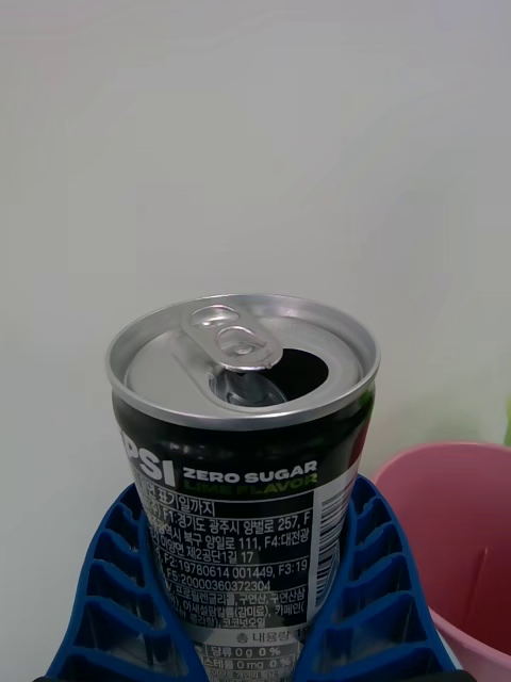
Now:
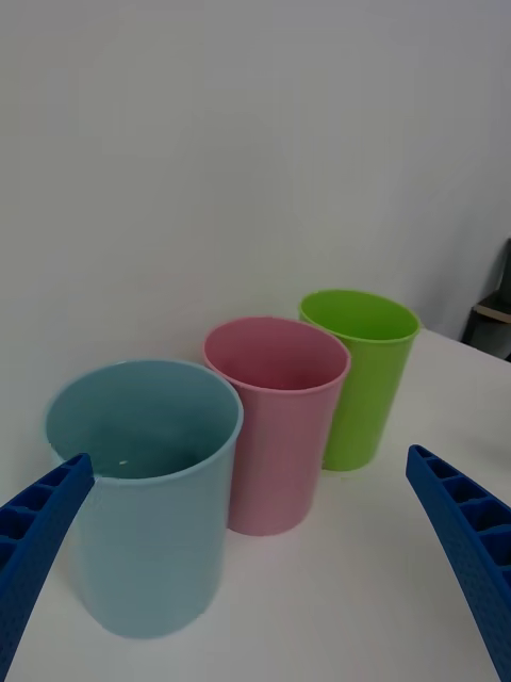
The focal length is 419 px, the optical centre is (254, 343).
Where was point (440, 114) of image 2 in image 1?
out of view
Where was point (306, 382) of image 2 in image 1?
out of view
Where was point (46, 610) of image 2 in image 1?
out of view
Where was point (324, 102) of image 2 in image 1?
out of view
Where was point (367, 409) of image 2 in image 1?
out of view
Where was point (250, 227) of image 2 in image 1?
[422, 289]
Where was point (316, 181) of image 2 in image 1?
out of view
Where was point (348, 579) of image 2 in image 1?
out of view
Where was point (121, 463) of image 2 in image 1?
out of view
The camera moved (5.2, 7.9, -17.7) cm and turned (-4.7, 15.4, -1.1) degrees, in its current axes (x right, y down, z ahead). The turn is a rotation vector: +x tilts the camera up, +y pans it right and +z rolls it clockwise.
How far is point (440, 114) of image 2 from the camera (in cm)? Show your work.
Match in image 1: out of view, so can't triangulate
Estimated depth ≈ 81.9 cm
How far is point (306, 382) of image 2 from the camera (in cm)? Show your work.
Match in image 1: out of view, so can't triangulate
Estimated depth ≈ 53.8 cm
